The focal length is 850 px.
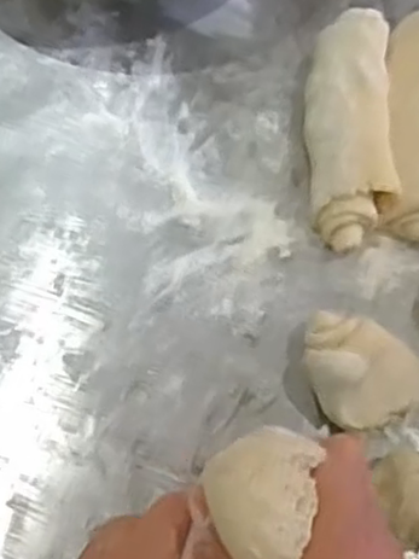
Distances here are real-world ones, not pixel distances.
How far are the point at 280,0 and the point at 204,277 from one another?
229mm

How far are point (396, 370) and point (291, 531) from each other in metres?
0.189

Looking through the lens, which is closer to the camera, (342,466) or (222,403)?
(342,466)

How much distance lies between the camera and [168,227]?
0.518 m

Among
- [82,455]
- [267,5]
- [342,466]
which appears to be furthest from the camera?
[267,5]

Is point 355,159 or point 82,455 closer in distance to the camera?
point 82,455

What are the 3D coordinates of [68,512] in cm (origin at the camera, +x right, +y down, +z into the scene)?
(-7.4, 12.2, 44.2)

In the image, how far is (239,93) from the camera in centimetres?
57.2

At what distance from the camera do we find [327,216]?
0.509 metres

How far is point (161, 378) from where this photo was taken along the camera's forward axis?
1.577 feet

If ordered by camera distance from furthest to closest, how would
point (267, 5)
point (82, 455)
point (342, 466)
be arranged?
1. point (267, 5)
2. point (82, 455)
3. point (342, 466)

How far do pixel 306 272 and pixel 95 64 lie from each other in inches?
7.90

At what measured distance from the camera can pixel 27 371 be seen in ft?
1.544

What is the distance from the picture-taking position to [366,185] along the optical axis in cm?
50.0

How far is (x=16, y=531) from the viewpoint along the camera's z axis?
0.434 metres

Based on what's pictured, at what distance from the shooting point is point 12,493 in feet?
1.450

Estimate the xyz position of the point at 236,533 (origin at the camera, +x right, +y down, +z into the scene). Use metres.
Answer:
(0.009, 0.090, 0.304)

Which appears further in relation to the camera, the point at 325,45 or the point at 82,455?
the point at 325,45

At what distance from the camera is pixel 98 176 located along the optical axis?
52.8cm

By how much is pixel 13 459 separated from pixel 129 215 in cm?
16.2

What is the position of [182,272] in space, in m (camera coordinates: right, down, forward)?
(-0.016, -0.004, 0.505)

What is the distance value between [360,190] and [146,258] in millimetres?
131

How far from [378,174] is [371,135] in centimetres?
2.8
